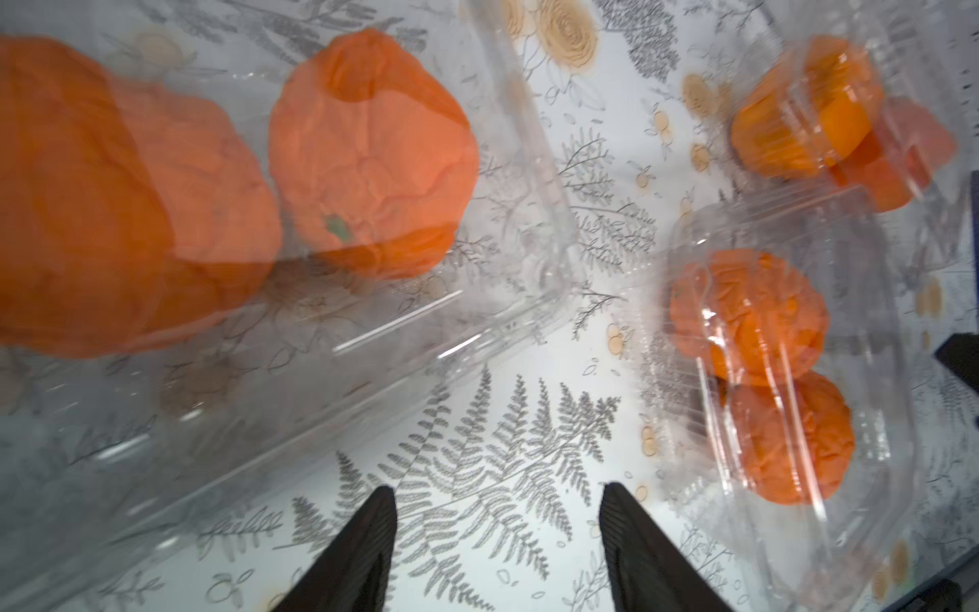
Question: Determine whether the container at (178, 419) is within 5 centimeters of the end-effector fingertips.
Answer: no

